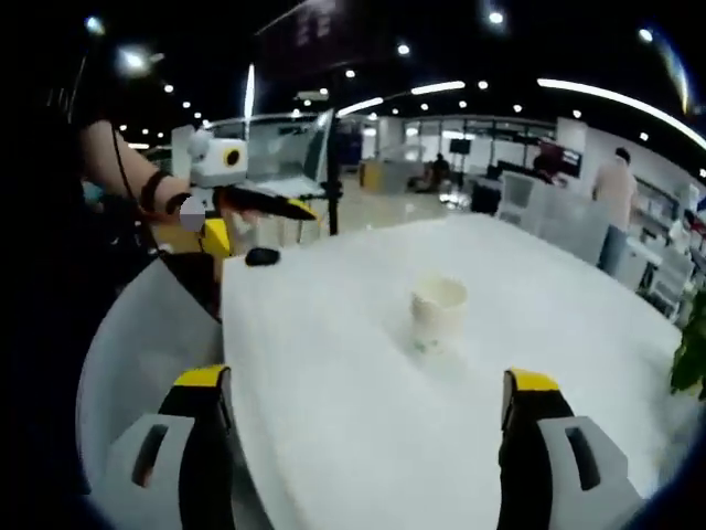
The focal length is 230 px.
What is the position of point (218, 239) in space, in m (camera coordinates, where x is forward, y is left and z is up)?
(0.211, 0.153, 0.032)

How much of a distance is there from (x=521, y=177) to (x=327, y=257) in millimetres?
1911

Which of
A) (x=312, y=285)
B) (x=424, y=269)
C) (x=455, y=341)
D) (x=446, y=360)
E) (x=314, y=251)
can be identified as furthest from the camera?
(x=314, y=251)

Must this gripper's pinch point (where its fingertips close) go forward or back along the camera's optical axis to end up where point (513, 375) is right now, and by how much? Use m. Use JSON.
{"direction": "back", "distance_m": 0.042}

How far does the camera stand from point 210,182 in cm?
24.0

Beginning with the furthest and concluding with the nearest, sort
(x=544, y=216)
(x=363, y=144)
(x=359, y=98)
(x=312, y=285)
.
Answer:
(x=363, y=144) > (x=359, y=98) > (x=544, y=216) > (x=312, y=285)

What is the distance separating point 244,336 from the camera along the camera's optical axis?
344 millimetres

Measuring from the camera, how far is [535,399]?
0.204 feet

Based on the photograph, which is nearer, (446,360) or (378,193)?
(446,360)

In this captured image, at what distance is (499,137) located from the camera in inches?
176.70

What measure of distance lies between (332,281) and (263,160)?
665.2 cm

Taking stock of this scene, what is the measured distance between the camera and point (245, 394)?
248 mm

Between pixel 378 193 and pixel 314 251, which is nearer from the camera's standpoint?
pixel 314 251

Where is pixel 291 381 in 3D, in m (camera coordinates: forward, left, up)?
(0.278, 0.097, -0.150)

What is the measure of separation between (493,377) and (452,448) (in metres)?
0.133

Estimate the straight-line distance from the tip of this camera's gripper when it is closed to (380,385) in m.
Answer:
0.181

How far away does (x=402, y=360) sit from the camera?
32.0 centimetres

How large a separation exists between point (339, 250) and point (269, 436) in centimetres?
51.7

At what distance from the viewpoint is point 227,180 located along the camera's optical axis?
263 millimetres

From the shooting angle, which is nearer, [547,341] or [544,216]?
[547,341]

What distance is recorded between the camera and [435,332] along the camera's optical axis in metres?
0.293

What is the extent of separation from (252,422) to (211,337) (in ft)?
0.577

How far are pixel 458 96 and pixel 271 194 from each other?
6.384 metres

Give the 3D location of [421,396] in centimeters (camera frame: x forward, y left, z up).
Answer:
(26.4, -7.4, -16.4)

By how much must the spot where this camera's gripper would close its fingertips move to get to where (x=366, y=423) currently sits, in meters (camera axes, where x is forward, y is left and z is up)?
(0.104, 0.008, -0.124)

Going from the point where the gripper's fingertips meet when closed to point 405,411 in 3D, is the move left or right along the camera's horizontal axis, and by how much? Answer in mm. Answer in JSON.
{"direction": "right", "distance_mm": 39}

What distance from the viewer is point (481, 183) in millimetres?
4025
